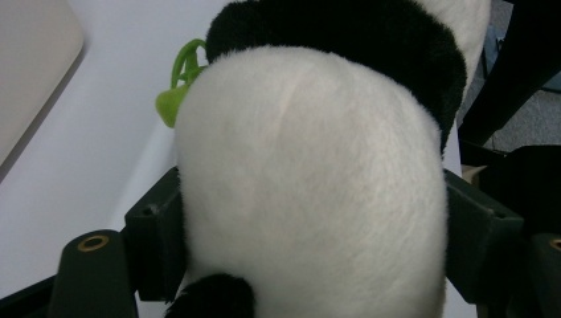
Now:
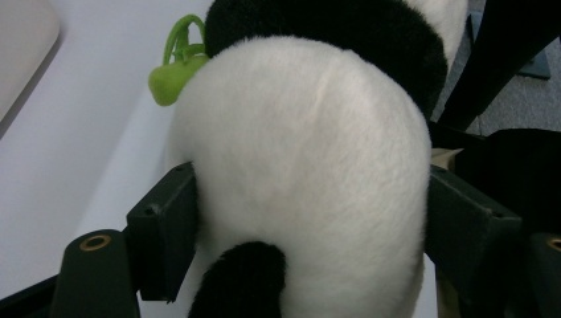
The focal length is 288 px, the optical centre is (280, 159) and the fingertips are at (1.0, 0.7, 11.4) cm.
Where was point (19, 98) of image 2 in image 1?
[41, 111]
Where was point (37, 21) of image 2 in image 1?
[63, 34]
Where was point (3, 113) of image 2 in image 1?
[26, 125]
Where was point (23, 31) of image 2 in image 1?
[49, 44]
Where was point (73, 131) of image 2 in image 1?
[94, 144]
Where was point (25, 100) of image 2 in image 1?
[47, 112]
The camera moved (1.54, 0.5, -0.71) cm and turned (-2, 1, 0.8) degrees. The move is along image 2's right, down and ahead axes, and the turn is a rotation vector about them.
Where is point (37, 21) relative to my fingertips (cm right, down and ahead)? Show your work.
Match in image 1: (63, 34)
Lens distortion: small
With the camera's turn undone = (63, 34) rotated by (2, -1, -0.8) degrees = (50, 23)
Parallax in x = 50 − 37 = 13 px
Pixels from centre = 50 − 280 = -230 px
Depth = (focal length × move right − pixels from centre × move ahead) ÷ parallax = (288 × 1.54 − (-230) × (-0.71)) ÷ 13 = (443.52 − 163.3) ÷ 13 = 280.22 ÷ 13 = 21.6 cm
Right of the camera ≈ -18.4 cm
Down from the camera ≈ -10.4 cm
Offset = (right, down, depth) − fingertips = (-18.4, -10.4, 21.6) − (1.0, 0.7, 11.4) = (-19.4, -11.1, 10.2) cm
Would the fingertips close on that exact spot? no
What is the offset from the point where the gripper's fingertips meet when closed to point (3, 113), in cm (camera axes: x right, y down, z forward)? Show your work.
Match in image 1: (26, 125)
Lens distortion: small
With the camera's turn undone = (26, 125) rotated by (2, -1, -0.8) degrees = (15, 118)
Parallax in x = 15 − 3 = 12 px
Pixels from centre = 15 − 280 = -265 px
Depth = (focal length × move right − pixels from centre × move ahead) ÷ parallax = (288 × 1.54 − (-265) × (-0.71)) ÷ 12 = (443.52 − 188.15) ÷ 12 = 255.37 ÷ 12 = 21.3 cm
Right of the camera ≈ -20.7 cm
Down from the camera ≈ -3.4 cm
Offset = (right, down, depth) − fingertips = (-20.7, -3.4, 21.3) − (1.0, 0.7, 11.4) = (-21.7, -4.1, 9.9) cm
Would the fingertips close on that exact spot? no
